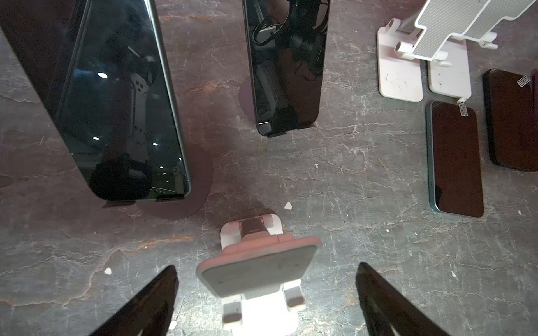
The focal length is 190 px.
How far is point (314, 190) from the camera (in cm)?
22.9
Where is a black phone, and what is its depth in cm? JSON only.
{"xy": [284, 26], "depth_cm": 15.0}
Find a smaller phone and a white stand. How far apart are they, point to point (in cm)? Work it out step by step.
Smaller phone: at (454, 175), depth ≈ 25.0 cm
White stand: at (400, 81), depth ≈ 27.0 cm
Offset in the image plane ≈ 13.8 cm
Depth offset = 27.0 - 25.0 = 2.0 cm
Total distance = √(offset in the image plane² + depth offset²) = √(13.8² + 2.0²) = 13.9 cm
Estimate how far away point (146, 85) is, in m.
0.106
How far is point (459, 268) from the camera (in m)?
0.233
